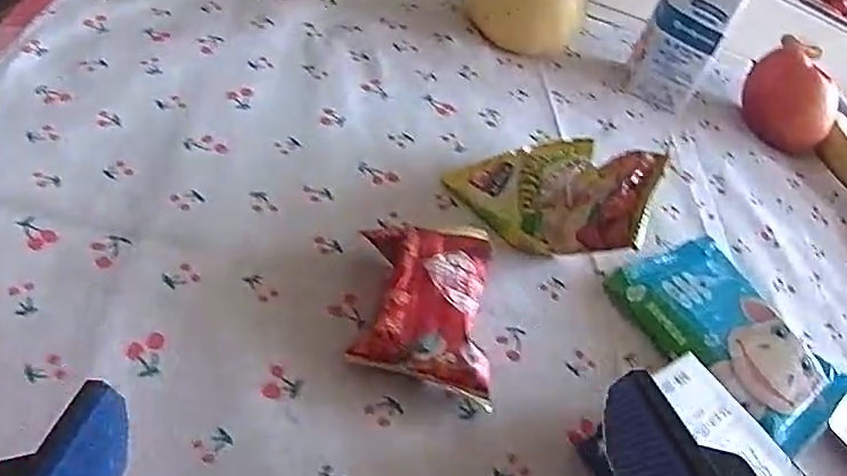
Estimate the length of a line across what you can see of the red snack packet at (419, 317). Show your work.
Actual size ≈ 5.5 cm
Edges: (418, 379), (423, 226)
Apparent size = √((423 - 418)² + (379 - 226)²) = 153 px
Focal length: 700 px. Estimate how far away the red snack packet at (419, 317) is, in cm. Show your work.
Depth = focal length · actual size / apparent size = 700 · 5.5 / 153 = 25.2 cm
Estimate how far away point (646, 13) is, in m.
1.48
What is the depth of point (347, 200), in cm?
29.6
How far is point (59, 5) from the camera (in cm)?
35.5
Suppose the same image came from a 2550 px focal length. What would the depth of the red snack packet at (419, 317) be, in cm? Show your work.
Depth = focal length · actual size / apparent size = 2550 · 5.5 / 153 = 91.7 cm
